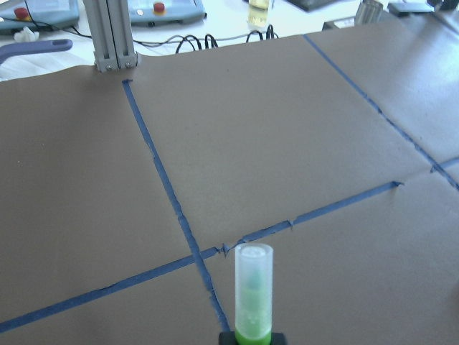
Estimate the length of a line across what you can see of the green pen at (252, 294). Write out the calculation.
Actual size ≈ 1.6 cm
Endpoints: (235, 294), (271, 294)
Apparent size = 271 - 235 = 36 px
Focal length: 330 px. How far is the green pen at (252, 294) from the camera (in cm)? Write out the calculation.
Depth = focal length × actual size / apparent size = 330 × 1.6 / 36 = 14.7 cm
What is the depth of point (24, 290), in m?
0.340
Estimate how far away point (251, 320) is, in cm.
14.8
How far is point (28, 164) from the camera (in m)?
0.443
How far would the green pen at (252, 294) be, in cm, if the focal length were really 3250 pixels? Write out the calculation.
Depth = focal length × actual size / apparent size = 3250 × 1.6 / 36 = 144.4 cm
